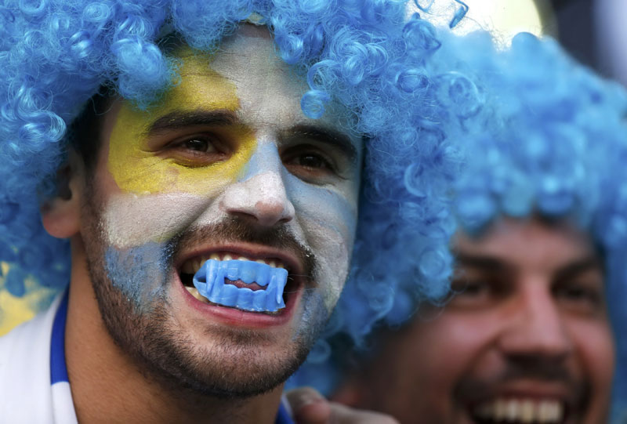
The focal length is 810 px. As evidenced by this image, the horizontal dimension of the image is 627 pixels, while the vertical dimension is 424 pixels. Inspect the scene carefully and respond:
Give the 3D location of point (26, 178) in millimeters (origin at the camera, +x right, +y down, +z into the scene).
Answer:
(-995, -117, 2789)

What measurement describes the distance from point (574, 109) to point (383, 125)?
161 cm

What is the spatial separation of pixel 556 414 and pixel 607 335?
17.9 inches

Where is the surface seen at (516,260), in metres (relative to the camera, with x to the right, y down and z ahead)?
(0.92, 0.22, 3.64)

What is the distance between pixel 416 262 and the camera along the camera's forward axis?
339cm

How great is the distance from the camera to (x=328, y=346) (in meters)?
3.55

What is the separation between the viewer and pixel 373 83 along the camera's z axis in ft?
8.89

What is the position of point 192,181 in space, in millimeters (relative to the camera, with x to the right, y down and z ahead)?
(-379, -96, 2521)

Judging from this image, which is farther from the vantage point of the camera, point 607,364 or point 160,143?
point 607,364

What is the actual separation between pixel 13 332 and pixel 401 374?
5.57 feet

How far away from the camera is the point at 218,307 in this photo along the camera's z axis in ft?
8.02

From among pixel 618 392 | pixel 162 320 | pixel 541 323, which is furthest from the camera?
pixel 618 392

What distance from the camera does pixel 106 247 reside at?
8.40 ft

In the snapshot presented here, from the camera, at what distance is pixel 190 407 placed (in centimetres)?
263

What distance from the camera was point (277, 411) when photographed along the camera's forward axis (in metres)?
2.94

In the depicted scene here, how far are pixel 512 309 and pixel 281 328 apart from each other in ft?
4.89

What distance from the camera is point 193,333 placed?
242 centimetres

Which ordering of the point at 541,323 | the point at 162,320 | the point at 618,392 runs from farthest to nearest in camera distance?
the point at 618,392, the point at 541,323, the point at 162,320

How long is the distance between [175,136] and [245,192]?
0.32 m

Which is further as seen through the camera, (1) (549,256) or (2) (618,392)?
(2) (618,392)

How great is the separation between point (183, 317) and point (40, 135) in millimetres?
759

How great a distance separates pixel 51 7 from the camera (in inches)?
99.7

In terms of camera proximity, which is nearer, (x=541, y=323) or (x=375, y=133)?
(x=375, y=133)
